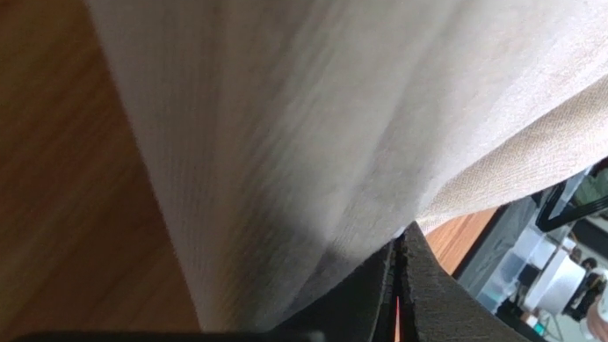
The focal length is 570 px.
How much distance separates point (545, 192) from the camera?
0.38m

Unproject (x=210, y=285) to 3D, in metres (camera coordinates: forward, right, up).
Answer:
(0.108, -0.016, -0.021)

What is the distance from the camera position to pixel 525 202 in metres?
0.37

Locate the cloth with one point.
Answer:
(423, 31)

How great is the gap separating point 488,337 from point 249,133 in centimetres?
6.1

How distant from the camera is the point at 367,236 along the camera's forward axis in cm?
12.6

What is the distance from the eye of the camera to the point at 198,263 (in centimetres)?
10.5

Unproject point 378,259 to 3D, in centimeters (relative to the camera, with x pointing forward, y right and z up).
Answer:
(11.0, 1.5, -1.7)

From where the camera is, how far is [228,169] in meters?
0.09

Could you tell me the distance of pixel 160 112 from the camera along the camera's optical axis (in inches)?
3.30

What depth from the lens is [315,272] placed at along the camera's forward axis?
4.76 inches

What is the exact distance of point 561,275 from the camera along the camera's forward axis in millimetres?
1006
